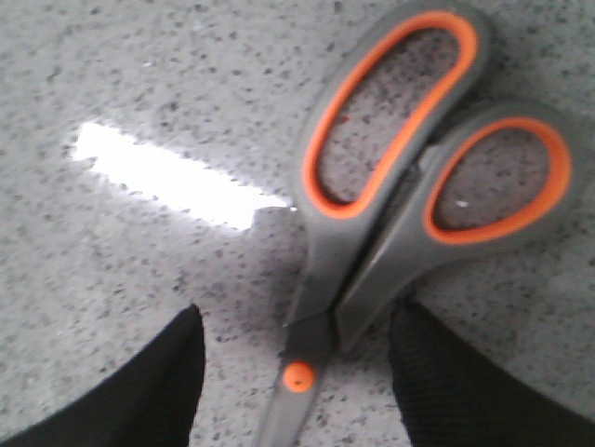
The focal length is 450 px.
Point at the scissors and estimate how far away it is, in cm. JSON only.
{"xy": [372, 204], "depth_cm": 13.6}
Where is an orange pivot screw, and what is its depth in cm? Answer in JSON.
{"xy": [297, 376], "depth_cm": 14.6}
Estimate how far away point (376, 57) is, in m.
0.13
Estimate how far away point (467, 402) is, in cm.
7.1
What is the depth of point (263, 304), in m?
0.16
